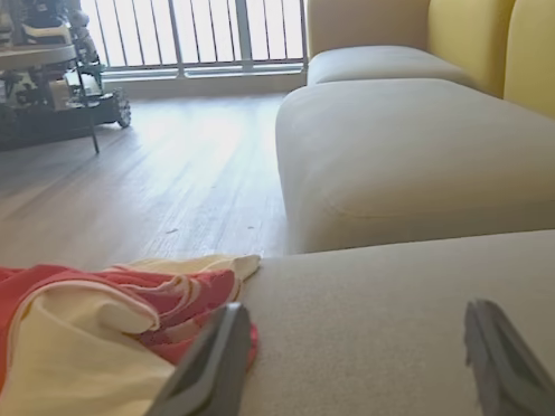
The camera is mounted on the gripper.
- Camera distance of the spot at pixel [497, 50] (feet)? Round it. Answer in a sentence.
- Its depth is about 6 feet.
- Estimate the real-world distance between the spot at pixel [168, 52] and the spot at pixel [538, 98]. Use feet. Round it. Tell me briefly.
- Just about 10 feet.
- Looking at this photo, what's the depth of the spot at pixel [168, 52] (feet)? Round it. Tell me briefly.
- Depth: 14 feet.
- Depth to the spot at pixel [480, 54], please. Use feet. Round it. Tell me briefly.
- 6 feet from the camera.
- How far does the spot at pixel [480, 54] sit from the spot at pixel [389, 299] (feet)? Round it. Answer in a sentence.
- I'd say 6 feet.
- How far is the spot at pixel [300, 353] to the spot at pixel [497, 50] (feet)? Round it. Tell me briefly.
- Around 6 feet, point to point.
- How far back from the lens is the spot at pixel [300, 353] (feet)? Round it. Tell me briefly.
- About 1 foot from the camera.
